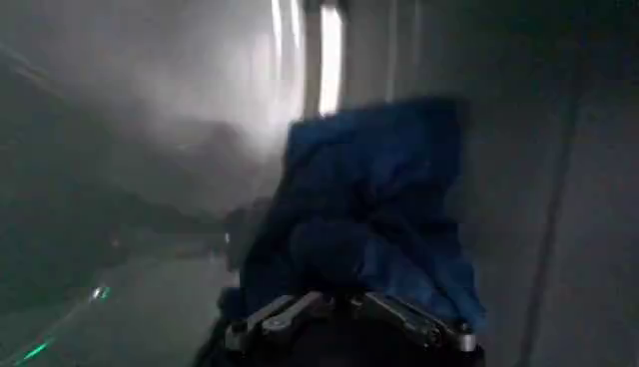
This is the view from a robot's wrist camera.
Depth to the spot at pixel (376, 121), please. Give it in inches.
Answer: 7.2 in
